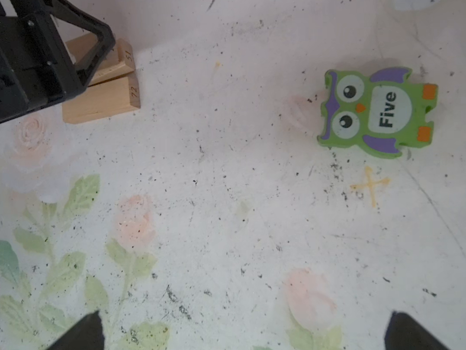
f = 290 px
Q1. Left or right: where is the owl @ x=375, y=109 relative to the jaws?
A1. I'm going with right.

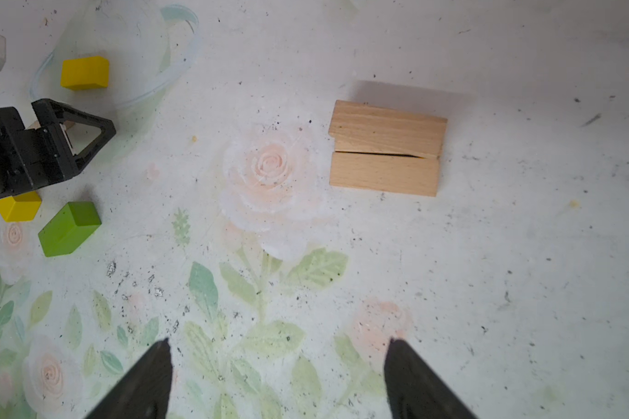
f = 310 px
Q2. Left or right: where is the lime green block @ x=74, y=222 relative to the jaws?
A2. I'm going with left.

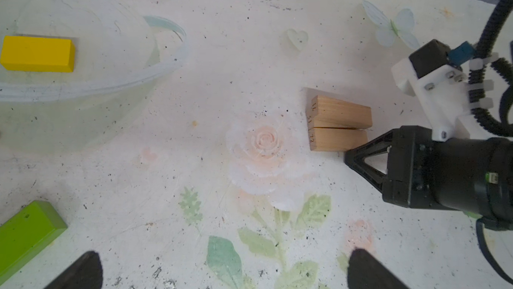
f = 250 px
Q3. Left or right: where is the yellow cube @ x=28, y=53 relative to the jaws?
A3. I'm going with left.

